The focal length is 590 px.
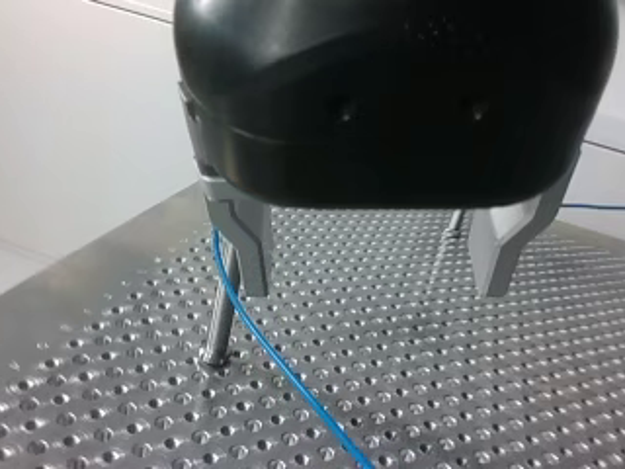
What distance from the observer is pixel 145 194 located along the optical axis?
57.15 inches

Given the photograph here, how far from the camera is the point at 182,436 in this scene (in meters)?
0.29

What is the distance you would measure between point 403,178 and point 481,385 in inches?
12.88

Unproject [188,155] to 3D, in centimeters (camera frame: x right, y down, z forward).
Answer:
(-28.3, -18.1, 137.4)

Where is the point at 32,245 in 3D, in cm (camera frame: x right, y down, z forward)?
(-74.6, 2.9, 161.2)

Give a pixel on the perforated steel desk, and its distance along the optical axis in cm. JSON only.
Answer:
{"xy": [497, 391], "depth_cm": 37.9}

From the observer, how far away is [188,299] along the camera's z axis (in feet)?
1.30

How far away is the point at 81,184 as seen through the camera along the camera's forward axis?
1.50 metres

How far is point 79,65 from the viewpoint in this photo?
1.37 metres

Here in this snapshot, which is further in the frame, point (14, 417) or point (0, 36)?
point (0, 36)

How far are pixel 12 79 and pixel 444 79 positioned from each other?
1577mm

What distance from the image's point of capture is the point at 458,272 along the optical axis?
52.8cm

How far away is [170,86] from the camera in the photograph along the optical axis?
1.32 metres

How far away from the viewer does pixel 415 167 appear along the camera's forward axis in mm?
86

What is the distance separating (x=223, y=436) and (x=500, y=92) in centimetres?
25.7

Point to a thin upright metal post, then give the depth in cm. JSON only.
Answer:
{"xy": [221, 327], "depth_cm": 33.2}

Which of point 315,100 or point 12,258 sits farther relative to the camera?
point 12,258

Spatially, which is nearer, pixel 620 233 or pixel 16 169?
pixel 620 233

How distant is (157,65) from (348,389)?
112.0cm
